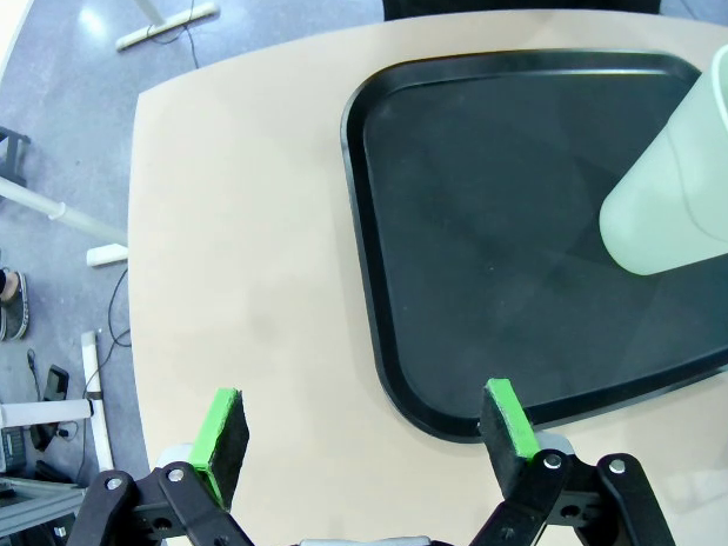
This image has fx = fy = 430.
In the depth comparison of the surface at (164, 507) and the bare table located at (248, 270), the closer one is the surface at (164, 507).
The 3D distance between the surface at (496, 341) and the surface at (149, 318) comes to 10 inches.
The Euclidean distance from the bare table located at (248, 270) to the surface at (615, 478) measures 10 inches.
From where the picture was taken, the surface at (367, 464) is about 10 inches away.
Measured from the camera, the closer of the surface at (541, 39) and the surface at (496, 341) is the surface at (496, 341).
